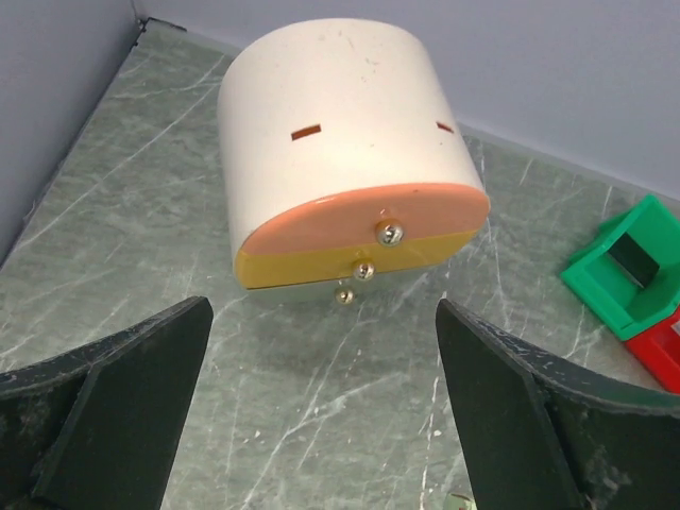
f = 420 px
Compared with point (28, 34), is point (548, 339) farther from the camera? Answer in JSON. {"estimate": true}
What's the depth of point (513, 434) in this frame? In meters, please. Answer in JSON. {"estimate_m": 0.091}
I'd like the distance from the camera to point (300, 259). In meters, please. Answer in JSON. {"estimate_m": 0.351}
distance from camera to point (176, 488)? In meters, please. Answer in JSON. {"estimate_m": 0.406}
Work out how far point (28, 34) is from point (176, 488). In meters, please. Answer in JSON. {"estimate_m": 0.478}
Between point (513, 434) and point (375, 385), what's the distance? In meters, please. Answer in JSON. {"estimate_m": 0.410}
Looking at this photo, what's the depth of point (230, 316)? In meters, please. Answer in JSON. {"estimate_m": 0.479}
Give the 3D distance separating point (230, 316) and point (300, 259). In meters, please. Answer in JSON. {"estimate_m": 0.171}
